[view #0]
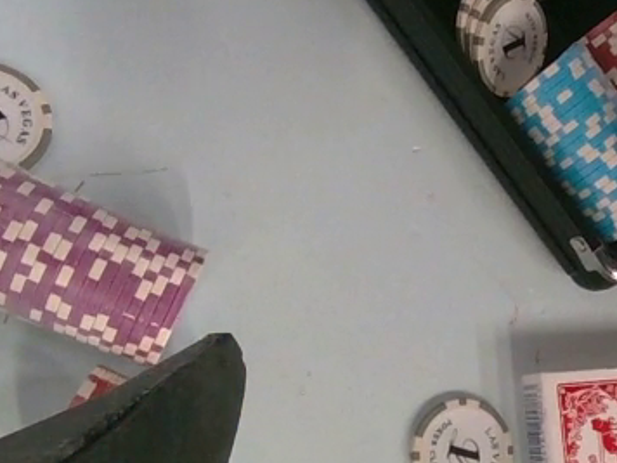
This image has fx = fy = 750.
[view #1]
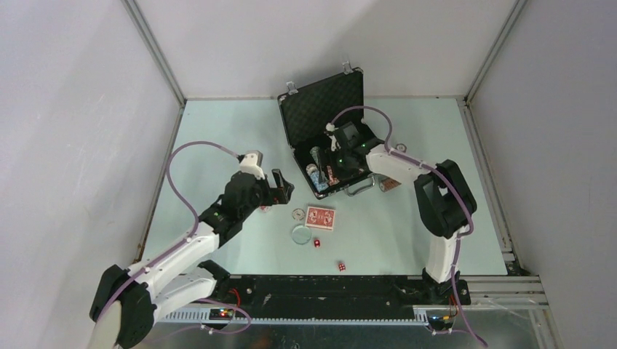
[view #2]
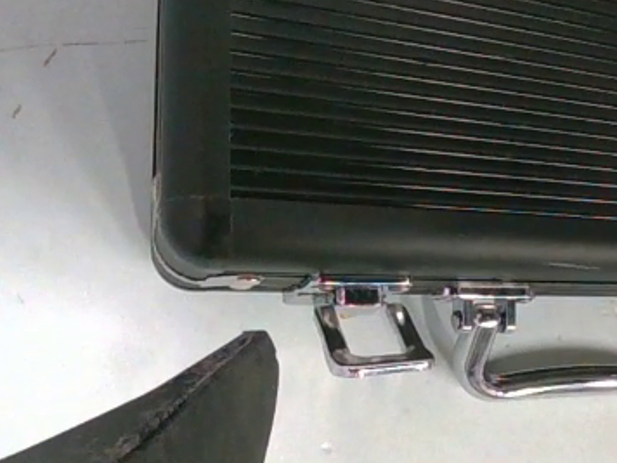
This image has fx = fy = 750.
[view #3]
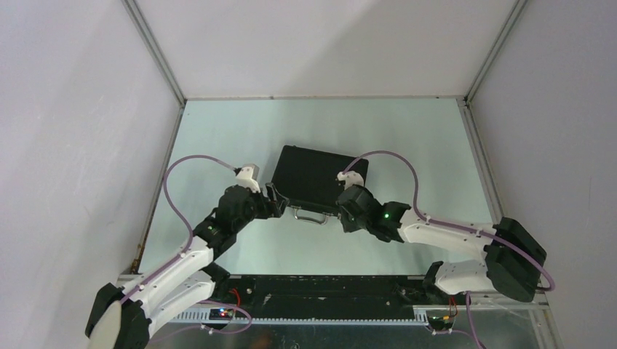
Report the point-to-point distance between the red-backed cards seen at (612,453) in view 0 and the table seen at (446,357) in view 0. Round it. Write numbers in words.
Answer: Seven centimetres.
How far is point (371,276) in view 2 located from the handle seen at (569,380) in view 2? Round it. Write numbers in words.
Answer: Eleven centimetres.
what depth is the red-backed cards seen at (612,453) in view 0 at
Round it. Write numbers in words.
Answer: Twenty-six centimetres.
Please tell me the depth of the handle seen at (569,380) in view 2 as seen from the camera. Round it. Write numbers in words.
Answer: Twenty-six centimetres.
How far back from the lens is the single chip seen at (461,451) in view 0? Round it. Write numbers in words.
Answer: Twenty-seven centimetres.
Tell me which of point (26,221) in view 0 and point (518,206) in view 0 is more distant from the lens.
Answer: Point (518,206) in view 0.
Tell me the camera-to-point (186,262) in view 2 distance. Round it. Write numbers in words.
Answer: Eighteen centimetres.
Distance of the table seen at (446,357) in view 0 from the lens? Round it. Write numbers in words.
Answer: Twenty-eight centimetres.
